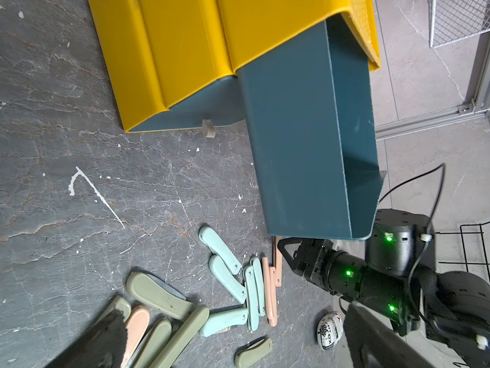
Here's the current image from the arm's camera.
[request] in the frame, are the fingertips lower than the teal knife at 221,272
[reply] yes
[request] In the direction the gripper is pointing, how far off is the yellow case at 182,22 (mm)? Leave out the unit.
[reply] 136
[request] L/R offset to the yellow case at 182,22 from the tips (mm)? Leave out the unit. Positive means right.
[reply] -39
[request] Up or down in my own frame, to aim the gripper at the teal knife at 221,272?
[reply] down
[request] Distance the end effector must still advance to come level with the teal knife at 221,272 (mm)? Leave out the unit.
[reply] 182
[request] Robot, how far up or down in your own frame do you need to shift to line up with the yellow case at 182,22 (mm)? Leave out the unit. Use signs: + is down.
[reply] -117
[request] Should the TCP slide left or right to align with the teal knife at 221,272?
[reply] left
